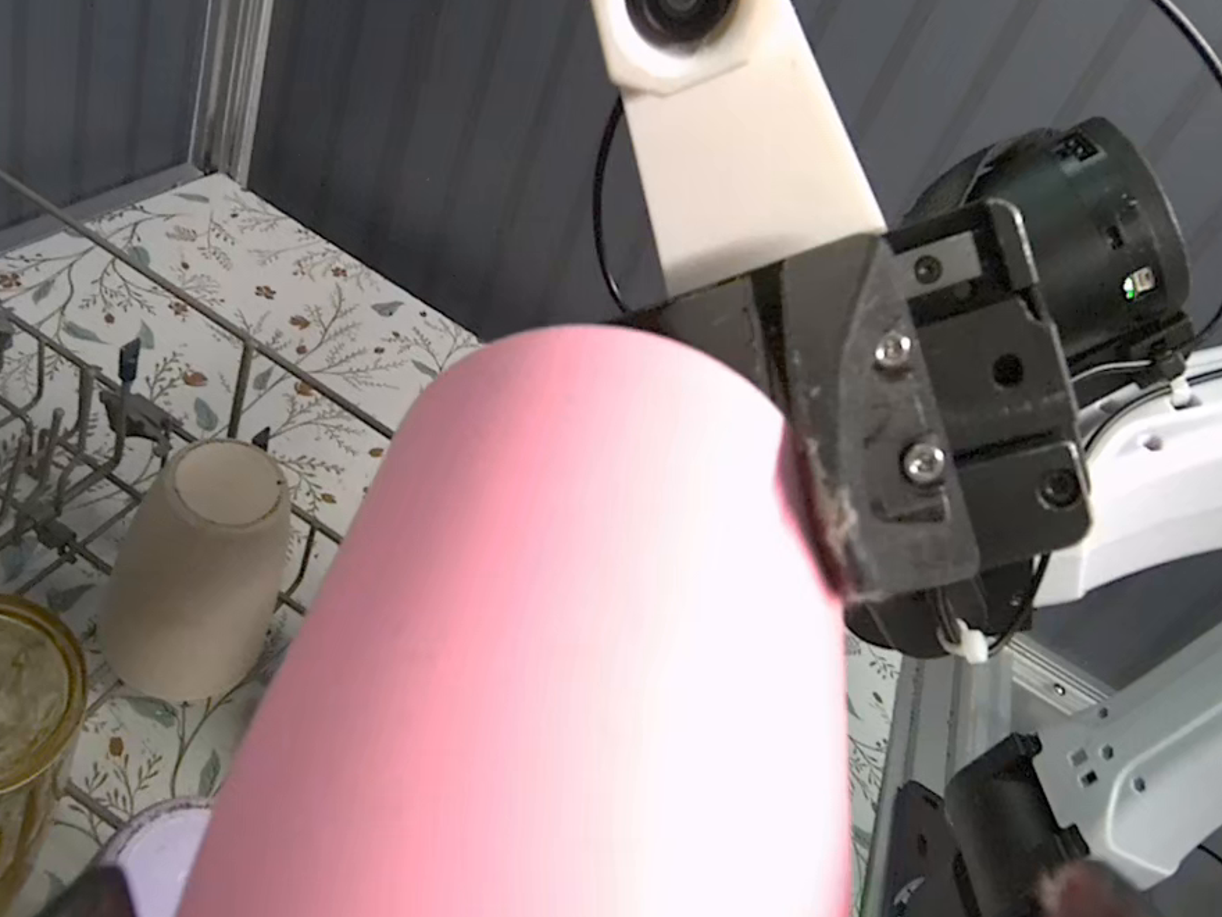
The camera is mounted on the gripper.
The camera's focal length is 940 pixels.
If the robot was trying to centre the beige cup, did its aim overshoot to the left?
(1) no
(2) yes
1
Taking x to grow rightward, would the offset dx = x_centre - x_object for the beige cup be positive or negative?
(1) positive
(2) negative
1
